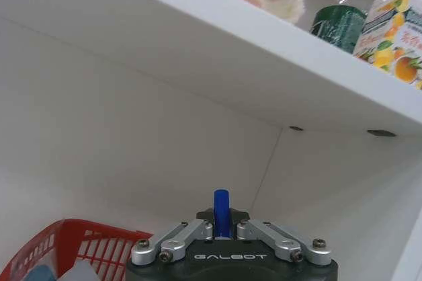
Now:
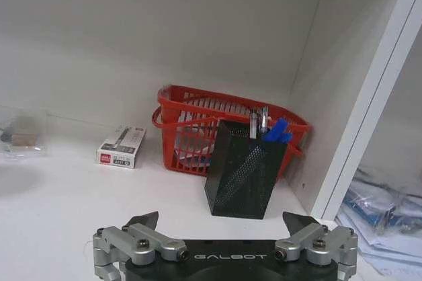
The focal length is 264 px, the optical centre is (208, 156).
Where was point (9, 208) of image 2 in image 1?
out of view
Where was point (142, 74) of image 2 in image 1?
[24, 194]
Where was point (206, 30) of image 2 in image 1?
[132, 148]
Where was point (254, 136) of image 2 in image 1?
out of view
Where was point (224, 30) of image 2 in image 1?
[157, 151]
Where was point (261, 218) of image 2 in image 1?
out of view
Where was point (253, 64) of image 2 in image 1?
[193, 198]
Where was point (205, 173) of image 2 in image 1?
out of view
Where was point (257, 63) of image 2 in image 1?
[198, 198]
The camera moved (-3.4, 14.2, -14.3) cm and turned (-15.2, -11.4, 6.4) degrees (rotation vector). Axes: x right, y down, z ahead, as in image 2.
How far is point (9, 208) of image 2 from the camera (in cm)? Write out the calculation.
Match in image 1: out of view, so can't triangulate
Estimated depth: about 27.6 cm
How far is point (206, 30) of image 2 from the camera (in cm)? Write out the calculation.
Match in image 1: (132, 148)
Lens distortion: small
Corrected for the turn = (132, 148) rotated by (15.2, 11.4, -6.4) degrees = (180, 83)
Parallax in y = 83 - 30 = 53 px
Pixels from centre = 83 - 156 = -73 px
Depth = (focal length * move down - pixels from centre * move ahead) / parallax = (264 * 14.2 - (-73) * (-14.3)) / 53 = (3748.8 - 1043.9) / 53 = 2704.9 / 53 = 51.0 cm
